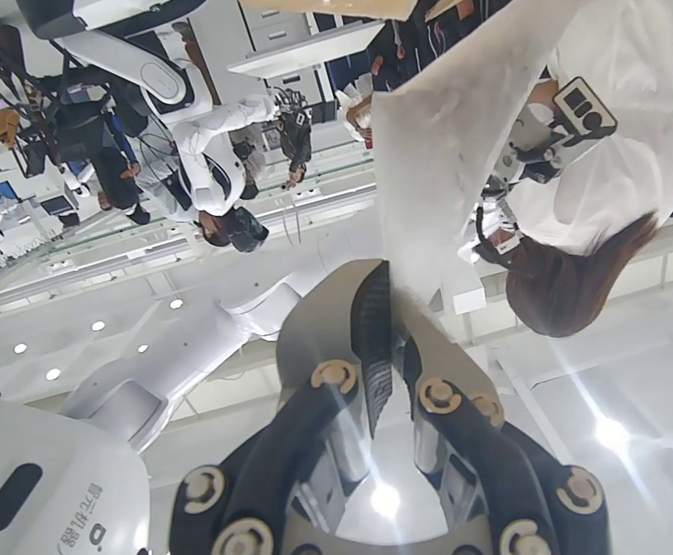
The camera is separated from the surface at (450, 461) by 0.08m.
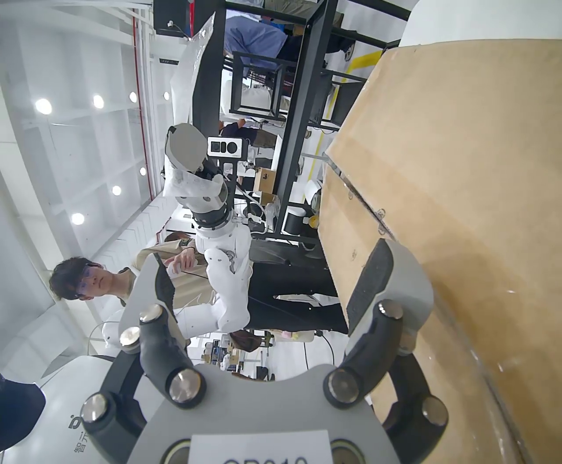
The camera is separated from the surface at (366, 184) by 0.18m.
